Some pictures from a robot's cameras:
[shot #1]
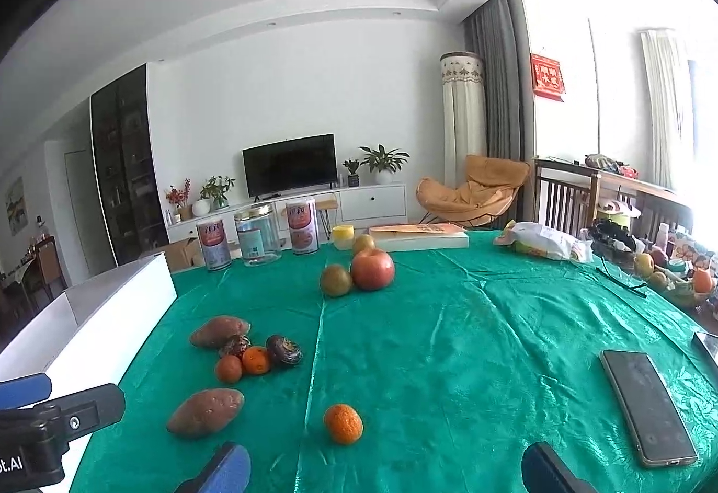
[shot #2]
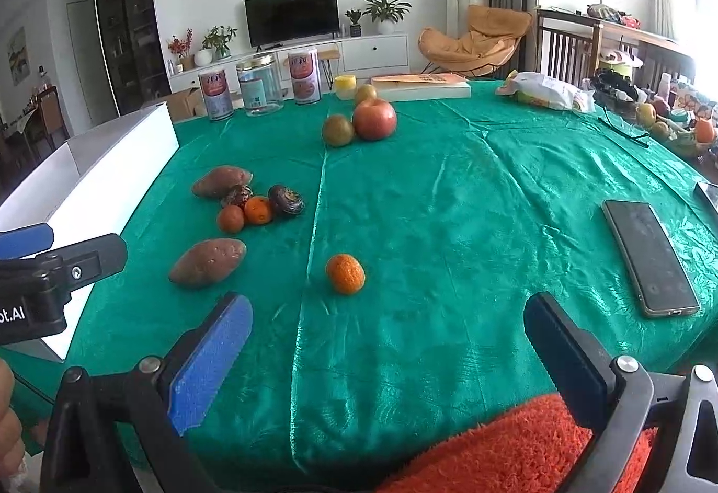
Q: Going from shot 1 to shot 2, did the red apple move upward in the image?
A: yes
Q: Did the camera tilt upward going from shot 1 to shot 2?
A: no
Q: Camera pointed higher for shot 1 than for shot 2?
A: yes
